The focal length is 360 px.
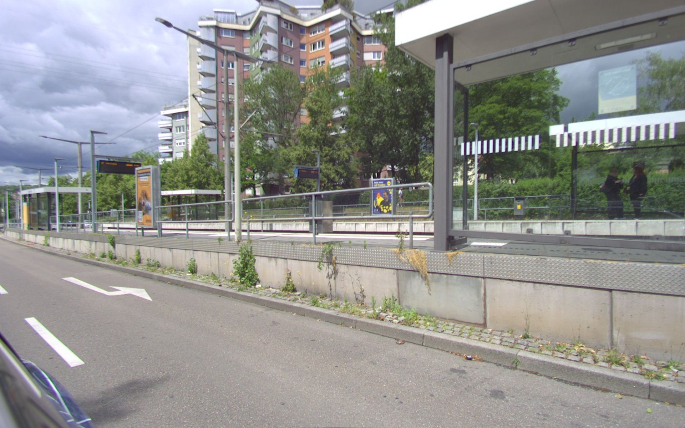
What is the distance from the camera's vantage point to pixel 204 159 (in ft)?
153

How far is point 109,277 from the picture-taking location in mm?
9884

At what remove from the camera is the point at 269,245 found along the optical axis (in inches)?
269

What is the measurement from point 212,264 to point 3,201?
48896 mm

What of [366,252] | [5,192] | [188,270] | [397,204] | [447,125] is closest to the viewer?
[447,125]

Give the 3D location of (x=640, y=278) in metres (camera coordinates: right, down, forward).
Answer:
(2.77, 0.59, 3.25)

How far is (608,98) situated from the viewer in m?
3.51

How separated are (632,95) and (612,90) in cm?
18

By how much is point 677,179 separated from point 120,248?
25.7 meters

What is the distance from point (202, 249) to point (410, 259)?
5667mm

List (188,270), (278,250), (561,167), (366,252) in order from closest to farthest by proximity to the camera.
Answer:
(366,252)
(278,250)
(188,270)
(561,167)

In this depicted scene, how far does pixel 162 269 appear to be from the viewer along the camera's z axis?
32.1ft

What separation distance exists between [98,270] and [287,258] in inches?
319

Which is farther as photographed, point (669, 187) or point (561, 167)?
point (561, 167)

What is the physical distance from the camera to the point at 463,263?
14.2 ft

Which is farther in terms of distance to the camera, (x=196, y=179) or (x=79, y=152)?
(x=196, y=179)

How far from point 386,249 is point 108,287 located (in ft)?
22.6

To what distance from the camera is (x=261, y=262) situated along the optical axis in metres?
7.04

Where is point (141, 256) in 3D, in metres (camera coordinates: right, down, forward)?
(-6.17, 1.34, 11.20)

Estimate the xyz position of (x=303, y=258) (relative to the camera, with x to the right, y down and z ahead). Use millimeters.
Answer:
(-591, 764, 6196)

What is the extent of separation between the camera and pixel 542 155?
12.8 feet

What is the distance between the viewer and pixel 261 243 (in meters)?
7.04

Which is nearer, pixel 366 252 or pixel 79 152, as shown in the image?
pixel 366 252
